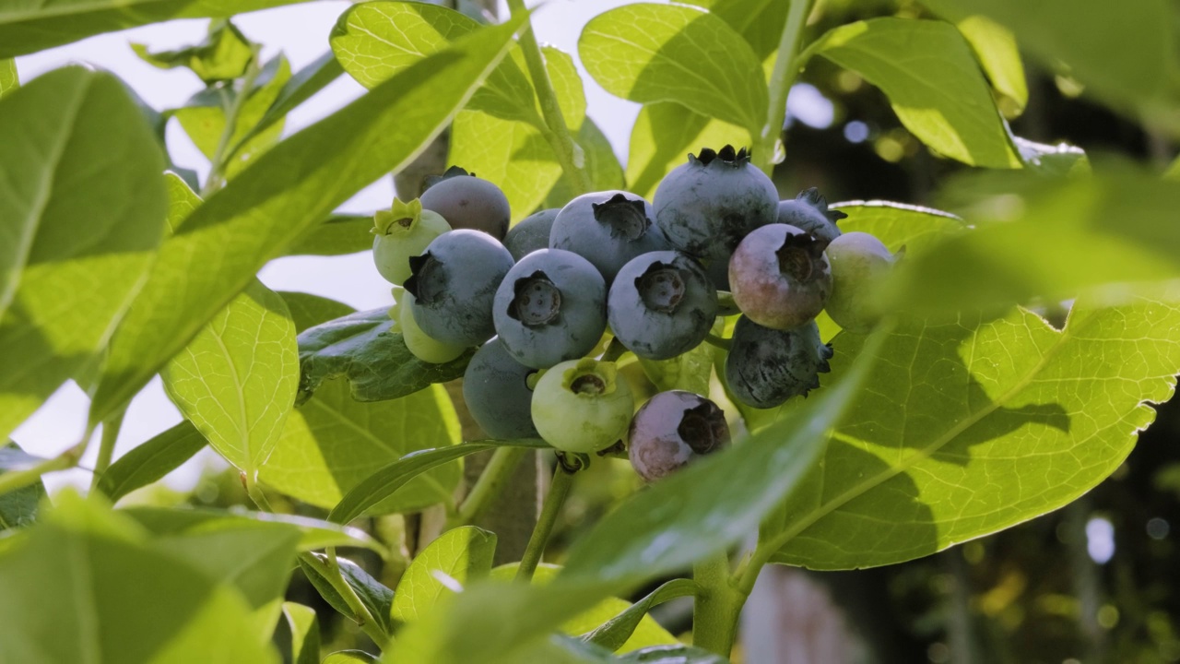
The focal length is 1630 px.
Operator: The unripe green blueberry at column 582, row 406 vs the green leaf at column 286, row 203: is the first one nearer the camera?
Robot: No.
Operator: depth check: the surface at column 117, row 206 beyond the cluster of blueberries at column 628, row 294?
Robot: No.
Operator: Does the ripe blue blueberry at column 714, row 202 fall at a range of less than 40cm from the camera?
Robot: Yes.
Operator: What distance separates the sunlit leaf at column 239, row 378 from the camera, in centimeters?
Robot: About 21.9cm.
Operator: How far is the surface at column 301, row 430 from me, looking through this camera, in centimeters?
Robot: About 28.9cm.
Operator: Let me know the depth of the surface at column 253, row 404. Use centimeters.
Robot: About 22.0cm.
